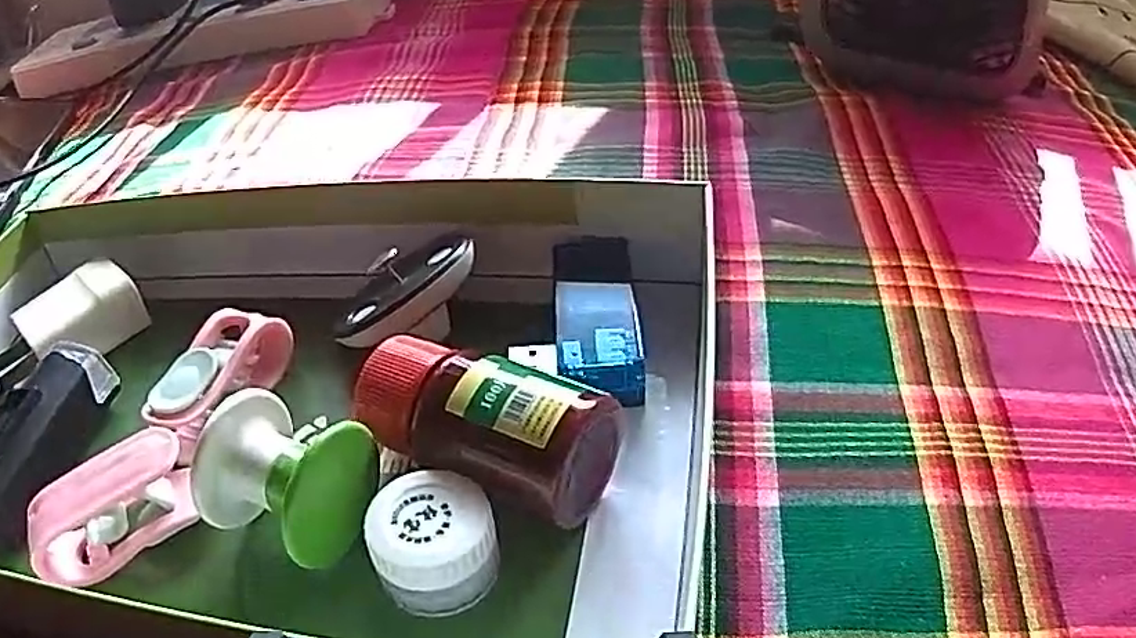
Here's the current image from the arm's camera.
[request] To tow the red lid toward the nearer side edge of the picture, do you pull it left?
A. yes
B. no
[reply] A. yes
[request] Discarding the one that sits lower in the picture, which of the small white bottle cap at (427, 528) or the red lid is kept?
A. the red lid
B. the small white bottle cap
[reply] A. the red lid
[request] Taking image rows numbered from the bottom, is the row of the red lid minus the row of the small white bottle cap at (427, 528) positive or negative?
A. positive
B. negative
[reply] A. positive
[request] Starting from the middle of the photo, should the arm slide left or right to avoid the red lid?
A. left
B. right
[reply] B. right
